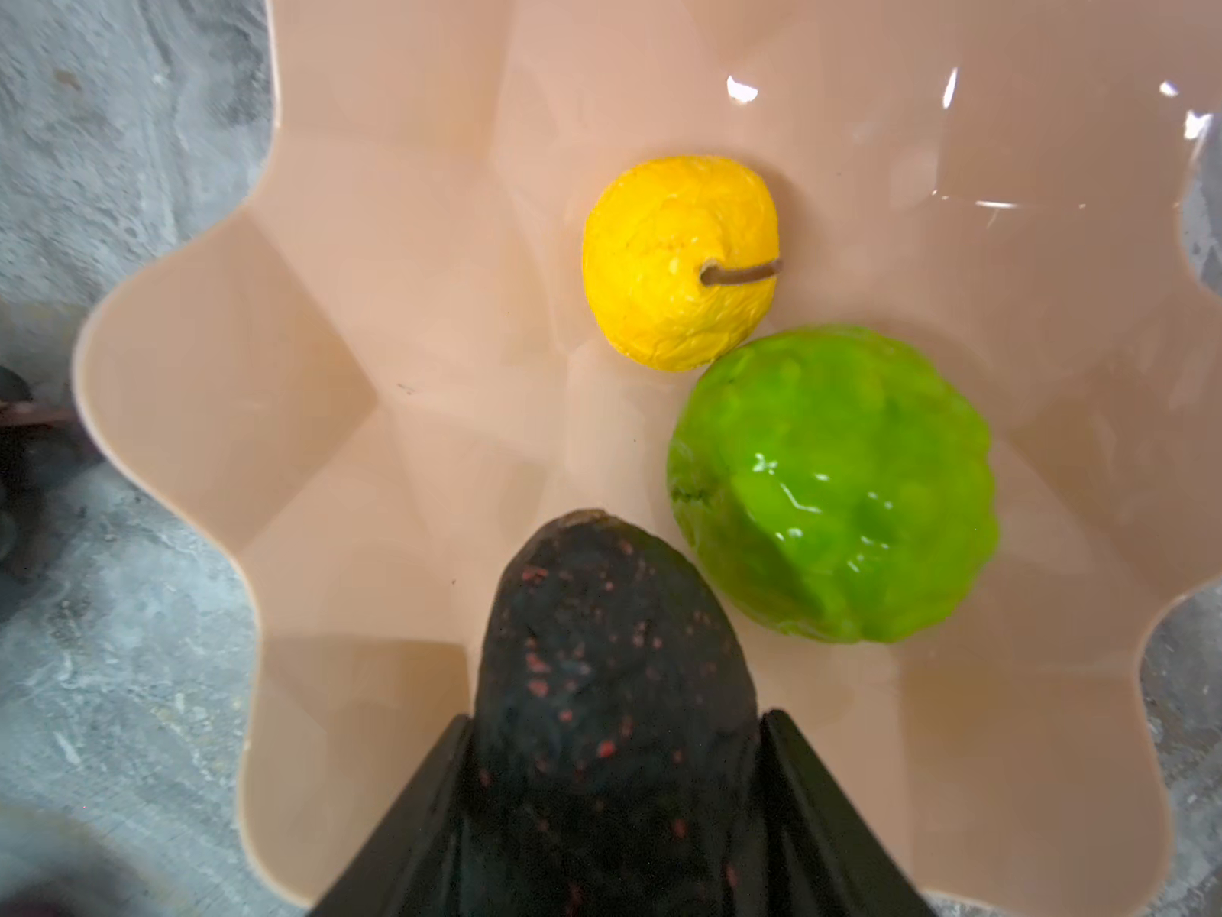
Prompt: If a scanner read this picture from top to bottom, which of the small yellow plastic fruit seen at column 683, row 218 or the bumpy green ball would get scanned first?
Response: The small yellow plastic fruit

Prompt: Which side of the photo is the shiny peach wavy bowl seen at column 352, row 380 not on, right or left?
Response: Right

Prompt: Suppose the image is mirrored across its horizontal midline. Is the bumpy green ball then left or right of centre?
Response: Right

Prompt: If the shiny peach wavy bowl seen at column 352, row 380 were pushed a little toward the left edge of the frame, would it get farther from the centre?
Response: Yes

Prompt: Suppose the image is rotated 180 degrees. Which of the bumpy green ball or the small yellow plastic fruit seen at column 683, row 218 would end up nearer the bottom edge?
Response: The small yellow plastic fruit

